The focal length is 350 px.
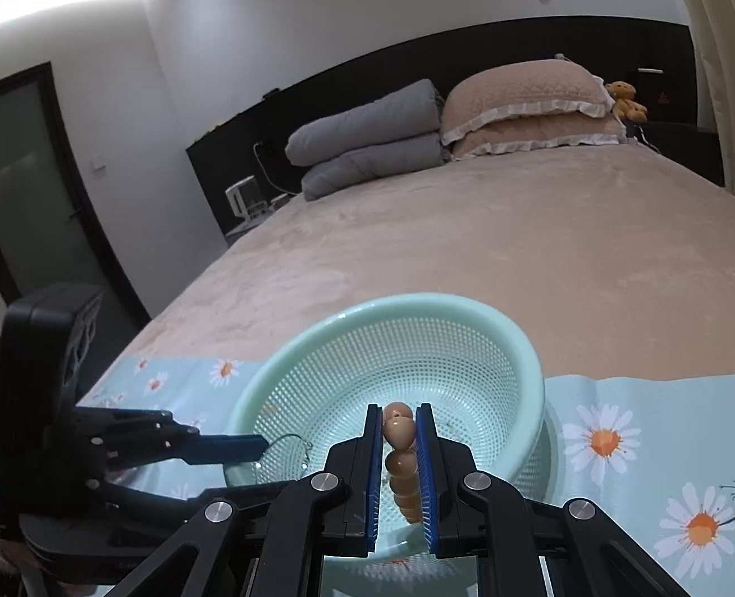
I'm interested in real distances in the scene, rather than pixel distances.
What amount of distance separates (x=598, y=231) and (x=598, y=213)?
0.074m

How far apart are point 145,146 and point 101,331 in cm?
115.5

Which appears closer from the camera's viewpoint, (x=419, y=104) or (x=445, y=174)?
(x=445, y=174)

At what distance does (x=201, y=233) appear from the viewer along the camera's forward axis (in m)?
2.116

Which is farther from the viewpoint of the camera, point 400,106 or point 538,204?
point 400,106

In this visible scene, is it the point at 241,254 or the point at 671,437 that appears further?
the point at 241,254

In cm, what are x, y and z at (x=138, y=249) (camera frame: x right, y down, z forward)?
(-133.1, -31.5, 168.2)

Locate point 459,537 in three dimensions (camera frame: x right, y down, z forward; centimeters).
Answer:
(1.9, 5.0, 5.8)

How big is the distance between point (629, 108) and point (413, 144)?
0.964 meters

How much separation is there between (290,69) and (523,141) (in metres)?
1.294

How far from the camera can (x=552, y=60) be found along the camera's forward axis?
0.971 meters

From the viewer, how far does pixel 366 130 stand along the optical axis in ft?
3.907

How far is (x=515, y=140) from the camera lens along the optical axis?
1.073 m

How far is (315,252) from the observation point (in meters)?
0.711

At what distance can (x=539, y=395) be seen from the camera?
154 mm

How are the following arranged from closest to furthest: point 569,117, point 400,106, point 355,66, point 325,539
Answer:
1. point 325,539
2. point 569,117
3. point 400,106
4. point 355,66

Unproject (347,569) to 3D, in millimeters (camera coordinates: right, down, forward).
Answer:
(-16, 172, 171)

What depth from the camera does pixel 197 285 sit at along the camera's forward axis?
2.994 ft

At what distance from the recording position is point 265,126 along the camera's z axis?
174.1 centimetres

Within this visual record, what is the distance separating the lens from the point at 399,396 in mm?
289

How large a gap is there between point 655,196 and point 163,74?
9.054 ft

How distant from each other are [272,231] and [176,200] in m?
1.330

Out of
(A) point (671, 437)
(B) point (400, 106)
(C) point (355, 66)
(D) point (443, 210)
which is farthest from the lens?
(C) point (355, 66)
